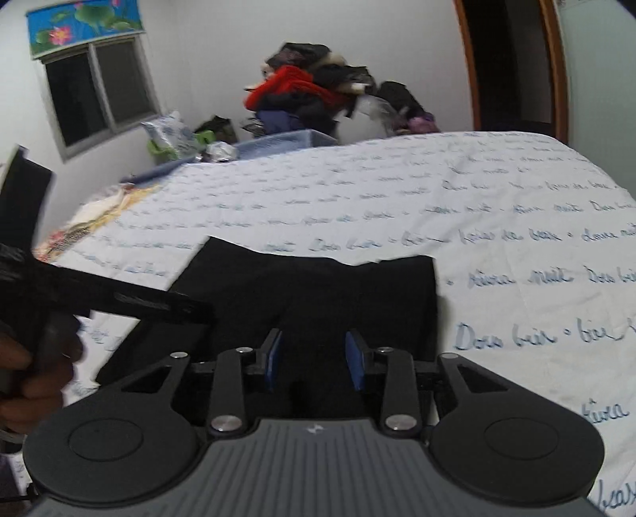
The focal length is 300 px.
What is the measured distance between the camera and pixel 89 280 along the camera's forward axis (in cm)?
12.4

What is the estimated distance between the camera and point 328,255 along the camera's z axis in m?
0.329

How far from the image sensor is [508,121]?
2643 mm

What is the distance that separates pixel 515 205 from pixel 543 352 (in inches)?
9.01

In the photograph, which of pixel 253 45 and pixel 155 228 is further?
pixel 253 45

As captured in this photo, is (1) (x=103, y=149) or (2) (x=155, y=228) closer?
(2) (x=155, y=228)

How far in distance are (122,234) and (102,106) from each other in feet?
7.978

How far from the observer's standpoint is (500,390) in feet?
0.215

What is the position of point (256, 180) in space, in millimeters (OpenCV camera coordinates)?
(-141, -202, 662)

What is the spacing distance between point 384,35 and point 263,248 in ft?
7.859

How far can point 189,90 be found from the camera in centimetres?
262.1

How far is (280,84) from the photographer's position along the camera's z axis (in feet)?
5.692

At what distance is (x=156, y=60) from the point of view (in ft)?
7.337

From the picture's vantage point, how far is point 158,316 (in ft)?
0.506

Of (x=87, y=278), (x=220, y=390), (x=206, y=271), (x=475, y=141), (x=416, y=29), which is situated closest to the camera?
(x=220, y=390)

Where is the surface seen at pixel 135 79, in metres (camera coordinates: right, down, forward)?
(-1.834, -1.897, 2.136)

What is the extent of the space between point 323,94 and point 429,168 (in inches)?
65.82

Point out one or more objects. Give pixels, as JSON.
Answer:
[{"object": "window", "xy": [99, 92]}]
